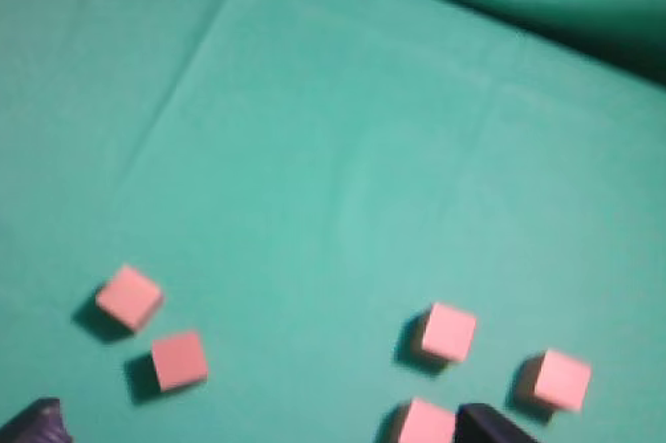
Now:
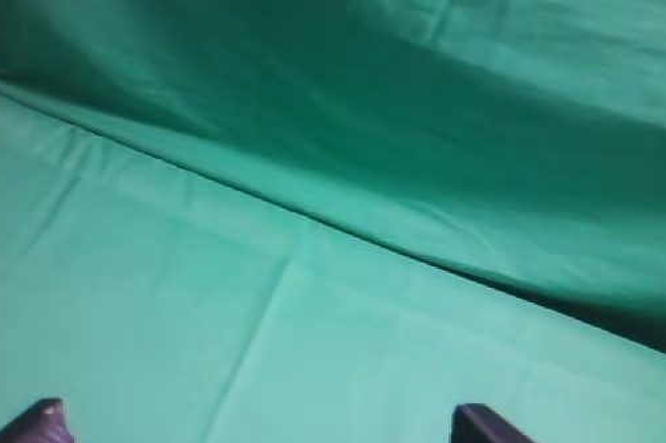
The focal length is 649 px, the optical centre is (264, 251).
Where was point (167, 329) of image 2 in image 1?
[122, 2]
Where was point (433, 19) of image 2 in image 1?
out of view
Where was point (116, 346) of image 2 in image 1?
[62, 18]
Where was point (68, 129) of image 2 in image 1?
out of view
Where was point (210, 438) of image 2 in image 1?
[168, 119]
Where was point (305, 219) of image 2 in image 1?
out of view
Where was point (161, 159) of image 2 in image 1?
out of view
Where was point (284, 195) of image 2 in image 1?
out of view
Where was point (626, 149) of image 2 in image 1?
out of view
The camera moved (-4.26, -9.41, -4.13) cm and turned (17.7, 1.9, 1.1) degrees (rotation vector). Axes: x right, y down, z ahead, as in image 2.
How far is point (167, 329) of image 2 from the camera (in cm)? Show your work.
Same point in image 1: (122, 2)
Lens distortion: small
With the camera's turn undone = (122, 2) rotated by (-17.7, -1.9, -1.1) degrees = (106, 215)
Disparity in y = 215 − 329 = -114 px
Pixels from centre = 215 − 251 = -36 px
Depth = (focal length × move down − pixels from centre × move ahead) / disparity = (649 × (-9.41) − (-36) × (-4.13)) / (-114) = (-6107.09 − 148.68) / (-114) = -6255.77 / (-114) = 54.9 cm
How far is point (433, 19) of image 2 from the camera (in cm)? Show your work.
Same point in image 1: out of view, so can't triangulate
Depth by eye ≈ 47.0 cm
